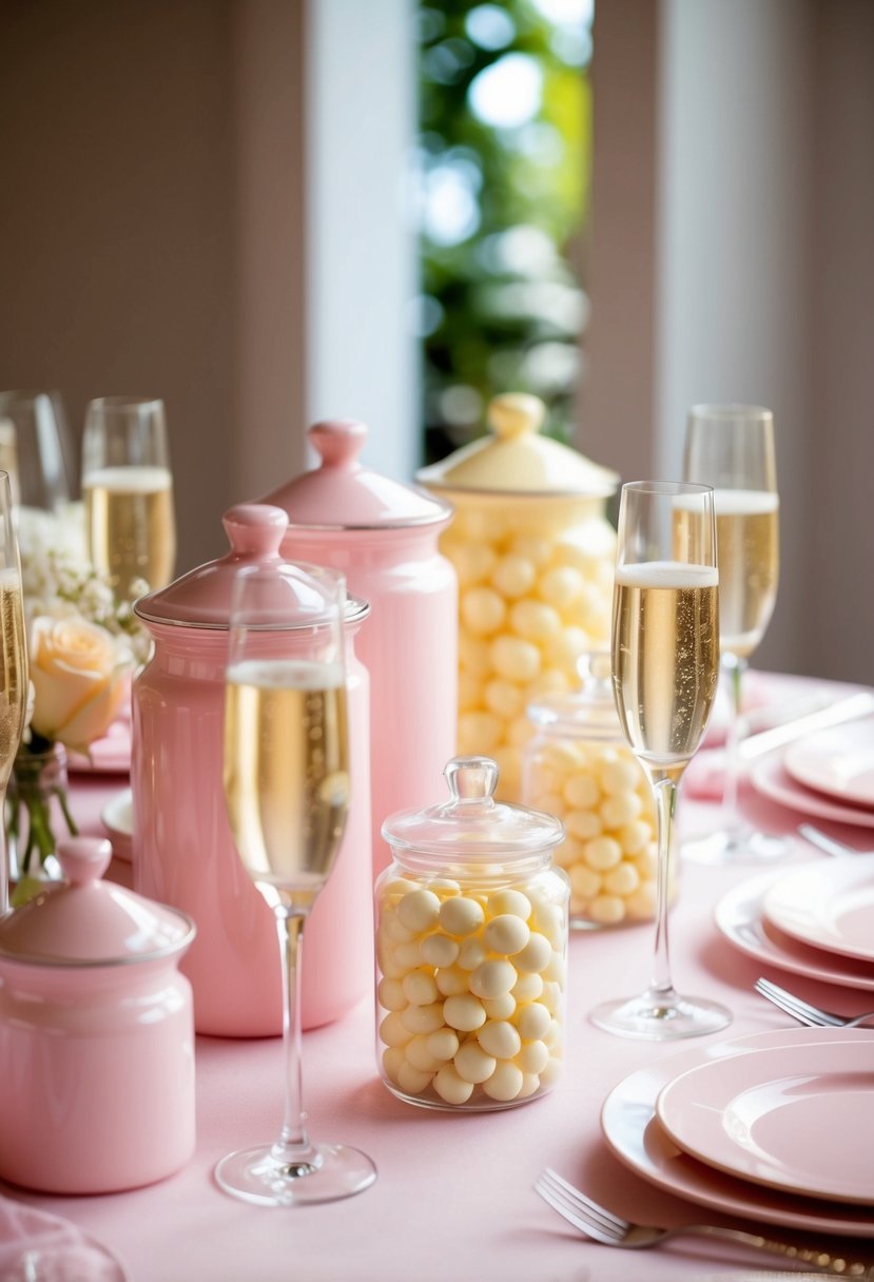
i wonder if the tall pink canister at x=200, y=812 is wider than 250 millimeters Nope
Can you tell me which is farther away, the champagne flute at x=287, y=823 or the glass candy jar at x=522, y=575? The glass candy jar
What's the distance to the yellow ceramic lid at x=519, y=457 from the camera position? 1307 millimeters
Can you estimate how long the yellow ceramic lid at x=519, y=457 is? 106 millimeters
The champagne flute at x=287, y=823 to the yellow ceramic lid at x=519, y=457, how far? 480 millimeters
